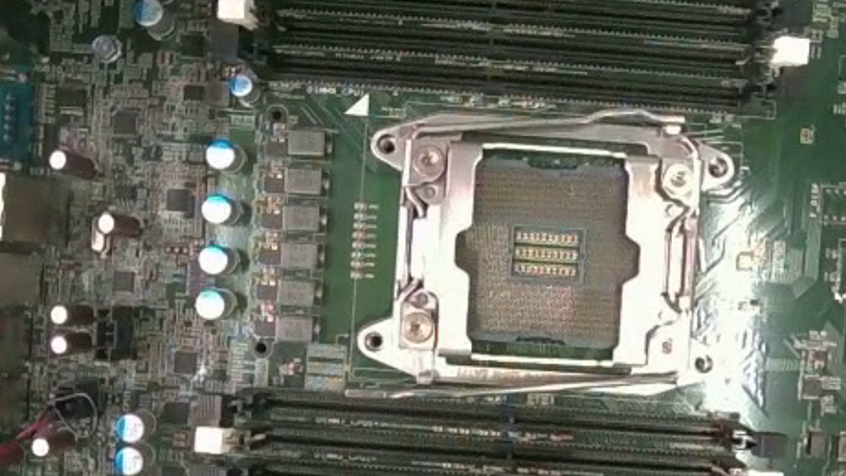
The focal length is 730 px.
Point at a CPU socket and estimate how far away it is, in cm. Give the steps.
Position in the image: (549, 236)
Edges: (545, 120), (545, 383)
Size in the image = 383 - 120 = 263 px
Actual size ≈ 7.5 cm
Distance = focal length · actual size / size in the image = 730 · 7.5 / 263 = 20.8 cm
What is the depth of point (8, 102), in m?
0.203
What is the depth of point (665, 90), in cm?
20.4
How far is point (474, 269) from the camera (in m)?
0.205
